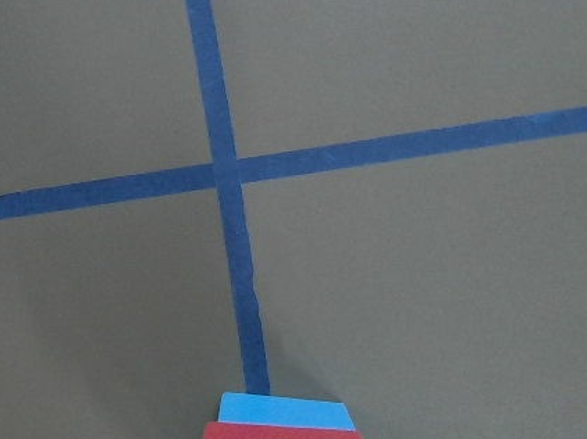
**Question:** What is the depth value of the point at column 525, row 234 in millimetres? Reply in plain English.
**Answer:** The depth is 265 millimeters.

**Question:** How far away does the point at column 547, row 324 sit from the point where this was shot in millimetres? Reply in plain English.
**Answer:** Close to 267 millimeters.

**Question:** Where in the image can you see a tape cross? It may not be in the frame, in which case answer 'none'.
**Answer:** column 223, row 172

